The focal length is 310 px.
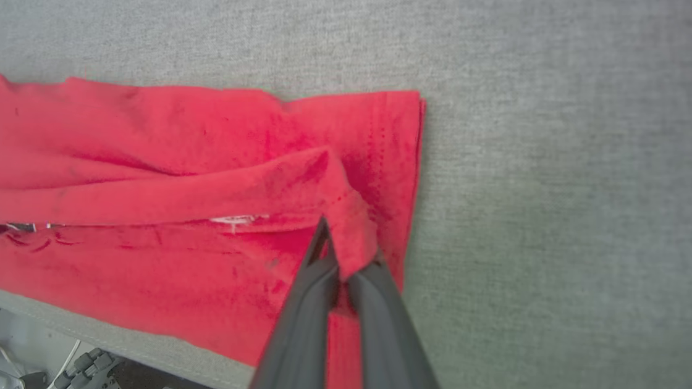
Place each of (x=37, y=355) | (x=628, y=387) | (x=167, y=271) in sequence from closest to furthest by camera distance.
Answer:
(x=628, y=387)
(x=167, y=271)
(x=37, y=355)

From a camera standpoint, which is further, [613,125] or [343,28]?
[343,28]

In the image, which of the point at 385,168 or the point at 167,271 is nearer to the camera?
the point at 385,168

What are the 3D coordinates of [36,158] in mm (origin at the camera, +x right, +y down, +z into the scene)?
(-177, -21, 161)

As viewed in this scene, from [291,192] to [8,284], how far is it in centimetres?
23.1

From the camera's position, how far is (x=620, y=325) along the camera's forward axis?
99 millimetres

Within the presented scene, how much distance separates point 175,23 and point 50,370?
110.7cm

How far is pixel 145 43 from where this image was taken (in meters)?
0.164

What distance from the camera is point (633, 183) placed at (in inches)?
3.90

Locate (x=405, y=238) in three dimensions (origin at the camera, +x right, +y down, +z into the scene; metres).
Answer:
(0.023, 0.017, 0.119)

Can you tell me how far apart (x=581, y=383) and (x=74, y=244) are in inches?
9.95

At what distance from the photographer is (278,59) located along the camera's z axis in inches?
5.42

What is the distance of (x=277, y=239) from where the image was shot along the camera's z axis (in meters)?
0.128

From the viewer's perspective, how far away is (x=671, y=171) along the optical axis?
9.6 cm

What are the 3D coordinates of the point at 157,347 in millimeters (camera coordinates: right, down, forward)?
(-108, 88, 165)

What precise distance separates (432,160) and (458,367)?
0.081m

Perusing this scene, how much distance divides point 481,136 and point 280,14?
0.346ft

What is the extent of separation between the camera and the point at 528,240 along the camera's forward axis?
0.352ft

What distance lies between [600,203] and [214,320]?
0.165 metres

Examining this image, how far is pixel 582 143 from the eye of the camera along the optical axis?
0.340 feet

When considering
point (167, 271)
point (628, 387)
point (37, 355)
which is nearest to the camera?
point (628, 387)

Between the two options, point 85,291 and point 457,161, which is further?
point 85,291

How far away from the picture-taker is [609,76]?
0.102m
